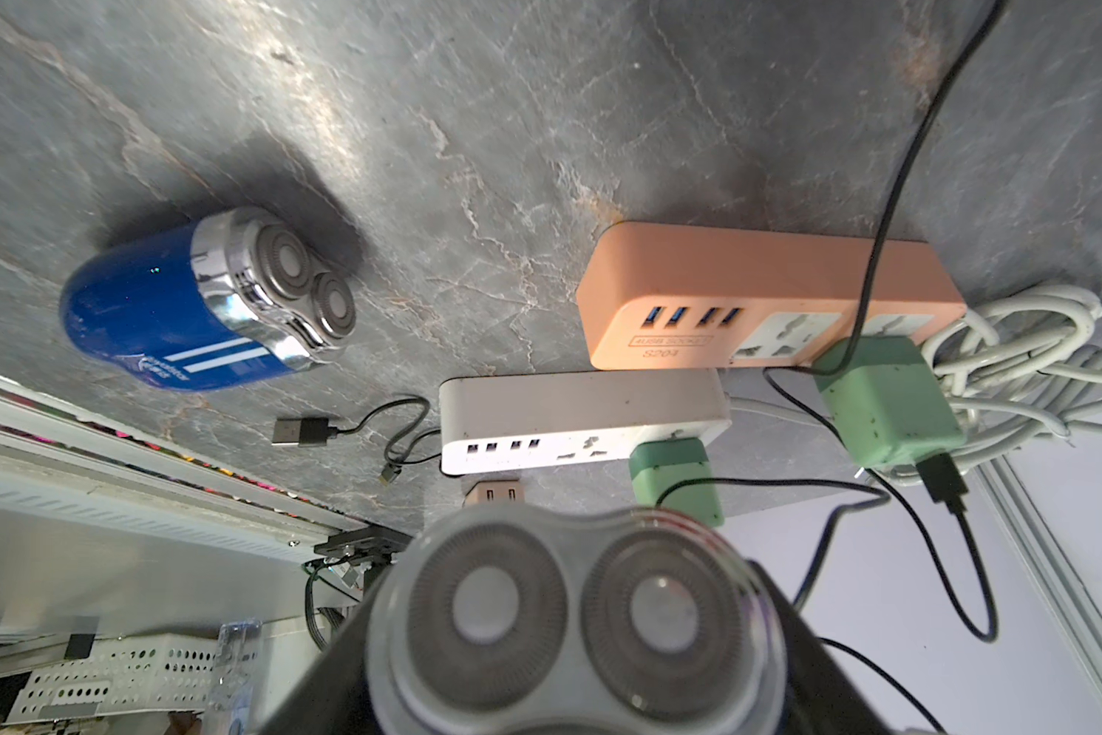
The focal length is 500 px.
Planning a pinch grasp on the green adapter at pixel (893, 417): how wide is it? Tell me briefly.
Maybe 1.8 inches.
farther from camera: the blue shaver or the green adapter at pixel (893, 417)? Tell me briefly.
The green adapter, I'd say.
